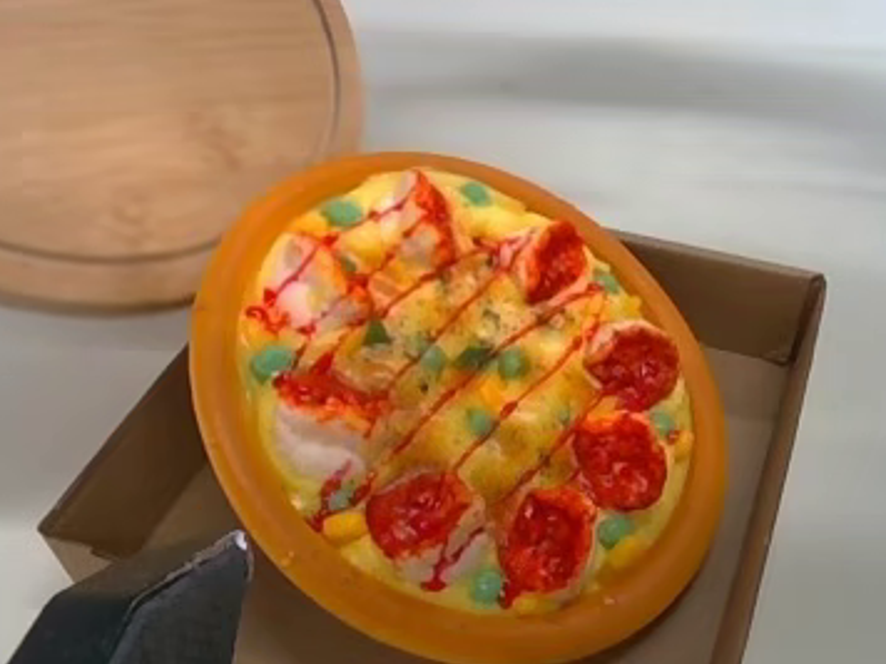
Input: How far are the pizza and the peel from each other (metres)? Leave out the unit.
Output: 0.159
Input: For my lab report, what is the width of the pizza (metres)? Leave out the unit.
Output: 0.161
Input: What distance is the pizza from the camera at (metres)? Leave out the unit.
Output: 0.274
Input: please estimate depth for the peel
Measure in metres. Leave out the unit.
Output: 0.284
